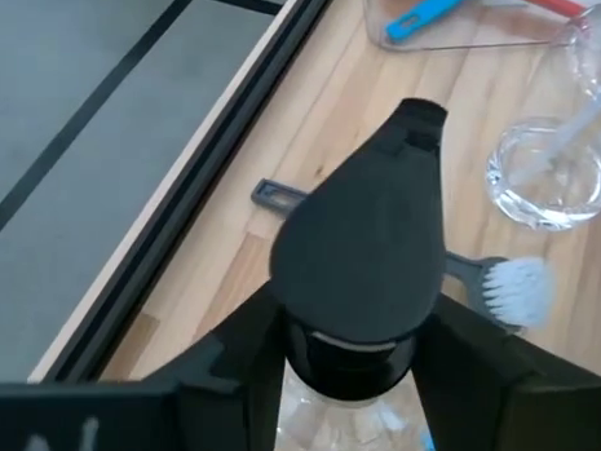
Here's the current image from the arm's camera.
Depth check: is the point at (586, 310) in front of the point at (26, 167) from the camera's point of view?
Yes.
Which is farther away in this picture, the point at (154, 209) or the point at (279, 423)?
The point at (154, 209).
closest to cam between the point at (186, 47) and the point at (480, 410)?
I'd say the point at (480, 410).
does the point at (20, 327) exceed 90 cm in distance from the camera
Yes.
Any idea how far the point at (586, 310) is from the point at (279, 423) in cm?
approx 19.4 cm
